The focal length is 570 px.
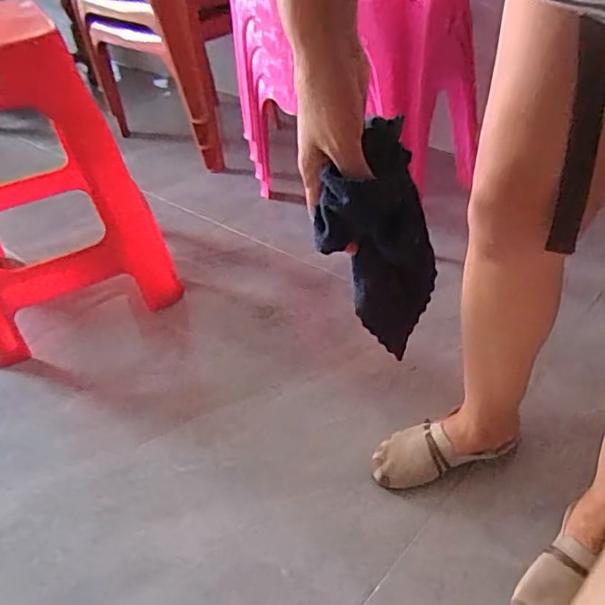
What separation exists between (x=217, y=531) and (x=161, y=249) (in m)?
0.539

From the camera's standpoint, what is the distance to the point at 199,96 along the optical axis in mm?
1369

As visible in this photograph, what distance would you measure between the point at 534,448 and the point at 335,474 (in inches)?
11.10

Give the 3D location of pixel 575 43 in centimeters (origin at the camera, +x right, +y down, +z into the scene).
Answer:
(19.3, -17.9, 41.7)

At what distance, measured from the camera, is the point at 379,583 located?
0.632 m

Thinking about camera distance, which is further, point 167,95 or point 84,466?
point 167,95

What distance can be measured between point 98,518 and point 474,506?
49.8 centimetres

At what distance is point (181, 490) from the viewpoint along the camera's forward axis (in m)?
0.771

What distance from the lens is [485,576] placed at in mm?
632

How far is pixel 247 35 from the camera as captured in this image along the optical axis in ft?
3.642

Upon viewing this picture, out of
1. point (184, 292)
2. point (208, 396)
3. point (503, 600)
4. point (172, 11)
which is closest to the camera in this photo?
point (503, 600)

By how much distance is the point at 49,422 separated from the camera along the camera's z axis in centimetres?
86.9

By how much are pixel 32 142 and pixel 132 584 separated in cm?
156.9

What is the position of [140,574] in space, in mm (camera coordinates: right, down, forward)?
(-202, 340, 678)

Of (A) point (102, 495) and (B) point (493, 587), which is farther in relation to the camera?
(A) point (102, 495)

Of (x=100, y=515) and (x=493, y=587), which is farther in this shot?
(x=100, y=515)

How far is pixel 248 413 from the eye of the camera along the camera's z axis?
0.874 metres

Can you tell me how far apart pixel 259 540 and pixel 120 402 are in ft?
1.125

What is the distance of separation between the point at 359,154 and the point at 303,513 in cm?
49.3

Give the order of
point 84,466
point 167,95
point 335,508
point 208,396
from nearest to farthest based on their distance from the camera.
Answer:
1. point 335,508
2. point 84,466
3. point 208,396
4. point 167,95

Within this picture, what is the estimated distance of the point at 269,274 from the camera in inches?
44.65

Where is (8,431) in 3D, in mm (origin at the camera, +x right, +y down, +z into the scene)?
(-441, 198, 857)

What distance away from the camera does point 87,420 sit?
2.869 ft
